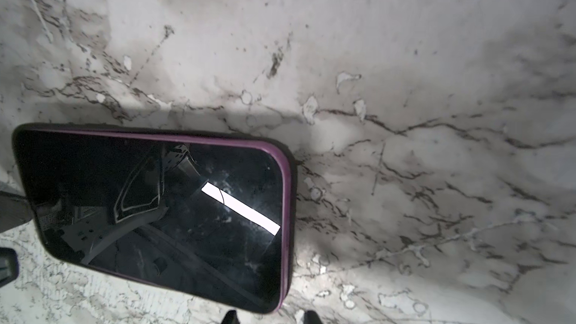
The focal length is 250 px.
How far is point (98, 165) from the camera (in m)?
0.12
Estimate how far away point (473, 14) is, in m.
0.08
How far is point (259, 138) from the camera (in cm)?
10.7
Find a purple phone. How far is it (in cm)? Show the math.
Location: (163, 208)
Opposite edges: (145, 283), (157, 131)
Apparent size = sqrt((157 - 145)^2 + (283 - 131)^2) = 152 px
Real size ≈ 7.5 cm
Depth = focal length * real size / apparent size = 250 * 7.5 / 152 = 12.3 cm
